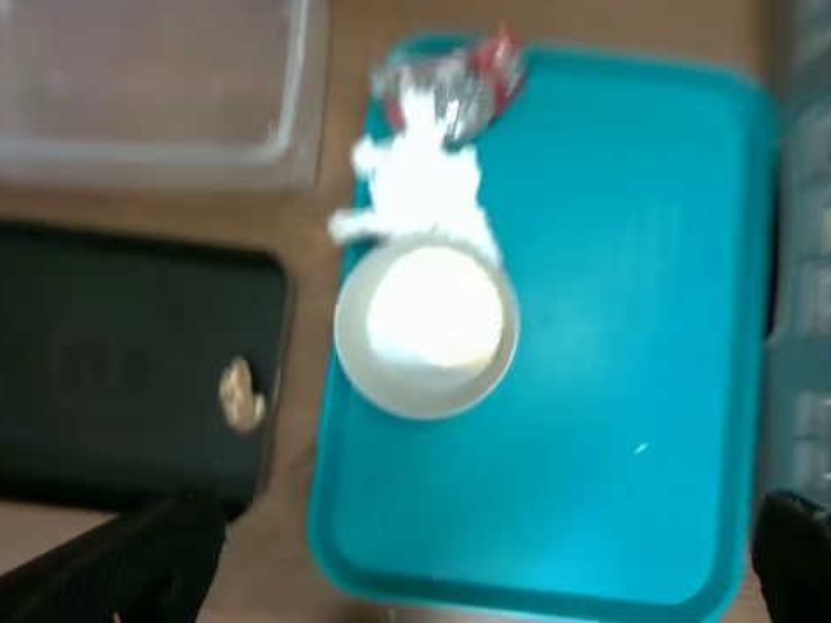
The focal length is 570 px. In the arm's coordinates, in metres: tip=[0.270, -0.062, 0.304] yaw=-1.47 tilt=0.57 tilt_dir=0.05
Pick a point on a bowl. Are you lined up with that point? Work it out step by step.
Bowl: pixel (428, 329)
Spot straight below the gripper: (473, 408)
Error right in the picture: about -0.032 m
Error up in the picture: about 0.057 m
Picture right, in the arm's axes = (cos(yaw), sin(yaw)) = (cos(-1.47), sin(-1.47)) = (0.101, -0.995)
Picture up, in the arm's axes = (-sin(yaw), cos(yaw)) = (0.995, 0.101)
Move = error right * picture right + error up * picture up = -0.032 * (0.101, -0.995) + 0.057 * (0.995, 0.101) = (0.053, 0.038) m
Target = tip + move = (0.270, -0.062) + (0.053, 0.038) = (0.323, -0.024) m
Length of the move = sqrt(0.053^2 + 0.038^2) = 0.065 m
Lined up (within 0.02 m)? 0.065 >= 0.02, so no
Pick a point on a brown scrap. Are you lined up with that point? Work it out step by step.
Brown scrap: pixel (239, 393)
Spot straight below the gripper: (473, 408)
Error right in the picture: about -0.159 m
Error up in the picture: about 0.010 m
Picture right, in the arm's axes = (cos(yaw), sin(yaw)) = (cos(-1.47), sin(-1.47)) = (0.101, -0.995)
Picture up, in the arm's axes = (-sin(yaw), cos(yaw)) = (0.995, 0.101)
Move = error right * picture right + error up * picture up = -0.159 * (0.101, -0.995) + 0.010 * (0.995, 0.101) = (-0.006, 0.159) m
Target = tip + move = (0.270, -0.062) + (-0.006, 0.159) = (0.264, 0.097) m
Length of the move = sqrt((-0.006)^2 + 0.159^2) = 0.159 m
Lined up (within 0.02 m)? 0.159 >= 0.02, so no
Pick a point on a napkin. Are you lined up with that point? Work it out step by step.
Napkin: pixel (419, 182)
Spot straight below the gripper: (473, 408)
Error right in the picture: about -0.039 m
Error up in the picture: about 0.158 m
Picture right, in the arm's axes = (cos(yaw), sin(yaw)) = (cos(-1.47), sin(-1.47)) = (0.101, -0.995)
Picture up, in the arm's axes = (-sin(yaw), cos(yaw)) = (0.995, 0.101)
Move = error right * picture right + error up * picture up = -0.039 * (0.101, -0.995) + 0.158 * (0.995, 0.101) = (0.153, 0.055) m
Target = tip + move = (0.270, -0.062) + (0.153, 0.055) = (0.423, -0.007) m
Length of the move = sqrt(0.153^2 + 0.055^2) = 0.163 m
Lined up (within 0.02 m)? 0.163 >= 0.02, so no
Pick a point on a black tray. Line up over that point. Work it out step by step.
Black tray: pixel (90, 374)
Spot straight below the gripper: (473, 408)
Error right in the picture: about -0.280 m
Error up in the picture: about 0.022 m
Picture right, in the arm's axes = (cos(yaw), sin(yaw)) = (cos(-1.47), sin(-1.47)) = (0.101, -0.995)
Picture up, in the arm's axes = (-sin(yaw), cos(yaw)) = (0.995, 0.101)
Move = error right * picture right + error up * picture up = -0.280 * (0.101, -0.995) + 0.022 * (0.995, 0.101) = (-0.006, 0.281) m
Target = tip + move = (0.270, -0.062) + (-0.006, 0.281) = (0.264, 0.219) m
Length of the move = sqrt((-0.006)^2 + 0.281^2) = 0.281 m
Lined up before the move (within 0.02 m)? 0.281 >= 0.02, so no
